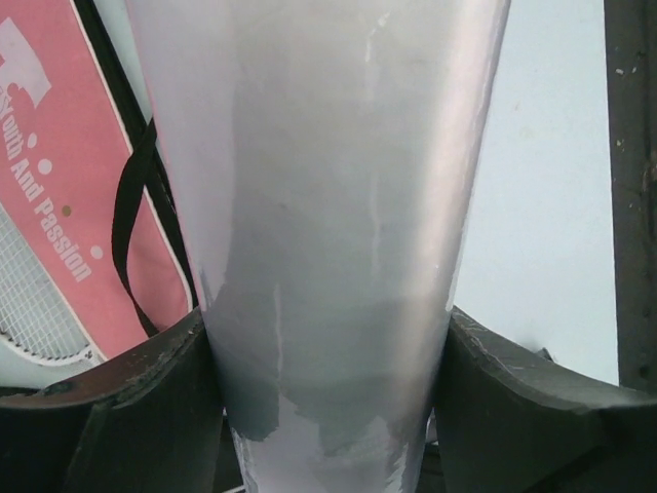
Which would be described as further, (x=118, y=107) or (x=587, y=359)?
(x=118, y=107)

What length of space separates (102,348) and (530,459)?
353 mm

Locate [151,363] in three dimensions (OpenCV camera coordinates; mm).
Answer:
(-35, 23, 87)

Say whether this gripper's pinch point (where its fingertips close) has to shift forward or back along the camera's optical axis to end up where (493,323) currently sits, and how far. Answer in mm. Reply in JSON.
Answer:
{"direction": "forward", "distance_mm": 138}

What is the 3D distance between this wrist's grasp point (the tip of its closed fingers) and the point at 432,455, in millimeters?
213

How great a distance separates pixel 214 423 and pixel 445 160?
0.300ft

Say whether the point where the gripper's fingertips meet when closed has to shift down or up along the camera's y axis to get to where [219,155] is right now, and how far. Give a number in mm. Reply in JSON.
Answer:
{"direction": "up", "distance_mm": 32}

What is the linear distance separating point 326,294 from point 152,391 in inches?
1.40

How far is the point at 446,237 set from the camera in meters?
0.076

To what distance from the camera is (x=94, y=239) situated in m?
0.338

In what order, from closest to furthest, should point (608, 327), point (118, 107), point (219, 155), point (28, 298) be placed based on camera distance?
point (219, 155) < point (608, 327) < point (118, 107) < point (28, 298)

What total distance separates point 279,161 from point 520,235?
249mm

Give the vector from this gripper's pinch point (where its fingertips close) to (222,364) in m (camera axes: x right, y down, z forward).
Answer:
(-0.025, 0.009, -0.048)

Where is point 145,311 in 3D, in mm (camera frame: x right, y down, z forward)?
(-136, 48, 329)

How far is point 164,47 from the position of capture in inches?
2.42

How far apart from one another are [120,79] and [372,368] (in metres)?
0.341

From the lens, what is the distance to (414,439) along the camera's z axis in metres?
0.110

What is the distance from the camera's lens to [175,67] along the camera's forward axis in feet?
0.204

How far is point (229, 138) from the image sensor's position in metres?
0.064

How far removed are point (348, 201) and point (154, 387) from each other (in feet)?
0.159

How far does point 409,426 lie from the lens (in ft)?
0.341

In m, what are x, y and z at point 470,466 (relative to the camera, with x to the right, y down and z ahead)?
(0.031, 0.049, 0.096)

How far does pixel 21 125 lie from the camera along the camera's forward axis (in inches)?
13.94

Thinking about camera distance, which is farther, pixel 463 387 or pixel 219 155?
pixel 463 387

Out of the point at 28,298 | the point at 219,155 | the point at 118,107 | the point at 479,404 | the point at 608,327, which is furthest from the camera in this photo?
the point at 28,298

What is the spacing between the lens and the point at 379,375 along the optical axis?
0.088 m

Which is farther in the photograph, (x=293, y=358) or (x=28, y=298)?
(x=28, y=298)
